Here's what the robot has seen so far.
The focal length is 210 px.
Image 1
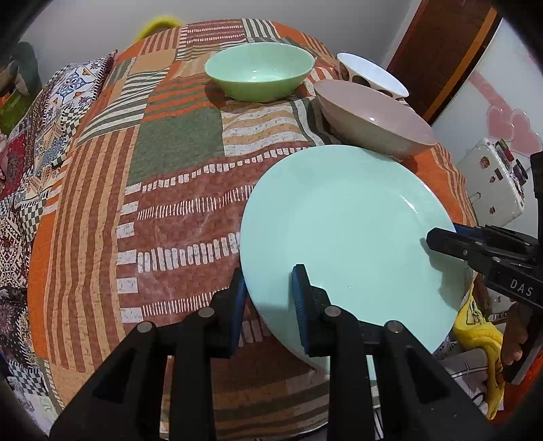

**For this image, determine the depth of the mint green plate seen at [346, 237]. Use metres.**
0.146 m

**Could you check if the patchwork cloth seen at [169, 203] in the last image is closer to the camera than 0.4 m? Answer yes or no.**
yes

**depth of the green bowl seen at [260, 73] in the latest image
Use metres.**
0.263 m

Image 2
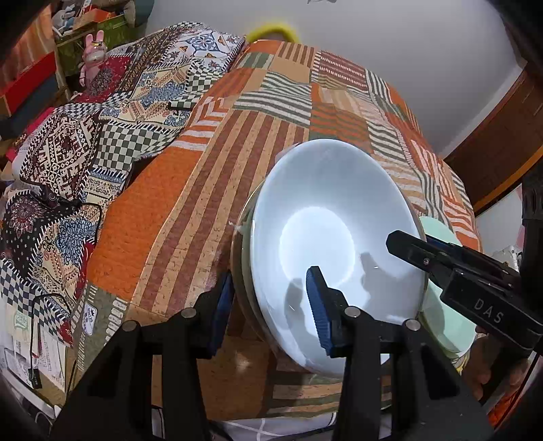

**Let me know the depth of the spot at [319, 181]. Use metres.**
0.143 m

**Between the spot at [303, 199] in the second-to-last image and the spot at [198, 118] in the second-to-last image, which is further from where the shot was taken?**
the spot at [198, 118] in the second-to-last image

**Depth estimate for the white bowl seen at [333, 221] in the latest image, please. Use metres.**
0.159 m

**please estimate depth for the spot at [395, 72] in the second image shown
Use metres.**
1.102 m

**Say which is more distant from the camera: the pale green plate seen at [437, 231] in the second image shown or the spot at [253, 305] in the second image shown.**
the pale green plate seen at [437, 231] in the second image shown

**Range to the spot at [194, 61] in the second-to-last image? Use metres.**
0.320 m

